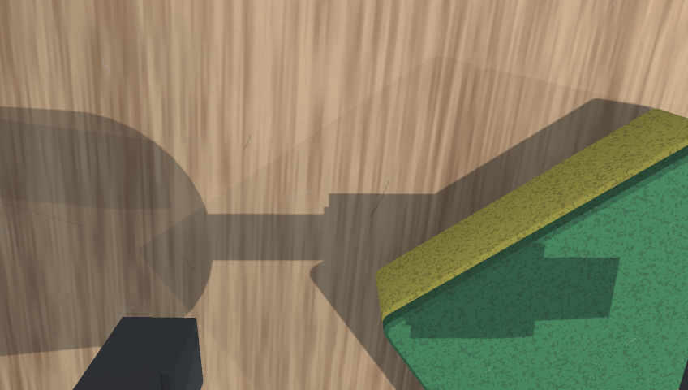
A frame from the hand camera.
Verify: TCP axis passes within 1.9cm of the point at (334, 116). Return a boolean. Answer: False
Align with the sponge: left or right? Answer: Right
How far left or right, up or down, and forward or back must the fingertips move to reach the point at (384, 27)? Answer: 1cm left, 6cm up, 6cm forward
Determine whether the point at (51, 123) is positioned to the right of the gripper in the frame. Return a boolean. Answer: False
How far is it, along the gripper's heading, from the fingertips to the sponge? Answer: 3cm
